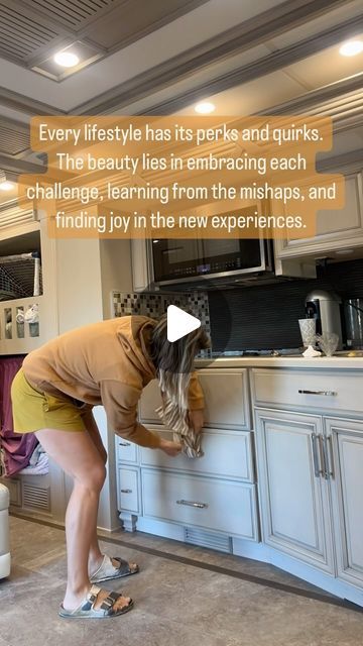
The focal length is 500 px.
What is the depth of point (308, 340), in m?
2.509
